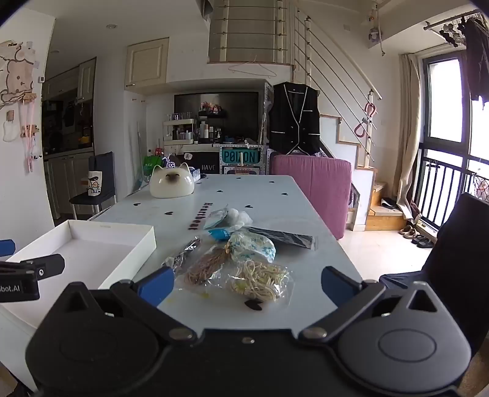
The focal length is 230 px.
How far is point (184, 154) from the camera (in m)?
2.133
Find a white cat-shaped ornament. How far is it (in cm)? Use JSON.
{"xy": [171, 183], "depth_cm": 78.2}
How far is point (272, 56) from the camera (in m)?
1.793
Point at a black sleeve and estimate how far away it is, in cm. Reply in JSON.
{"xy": [281, 237], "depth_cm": 49.8}
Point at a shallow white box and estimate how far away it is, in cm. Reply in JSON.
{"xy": [91, 241], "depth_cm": 44.8}
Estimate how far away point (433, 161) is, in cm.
193.3
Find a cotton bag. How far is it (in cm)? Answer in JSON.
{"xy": [227, 217], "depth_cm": 55.1}
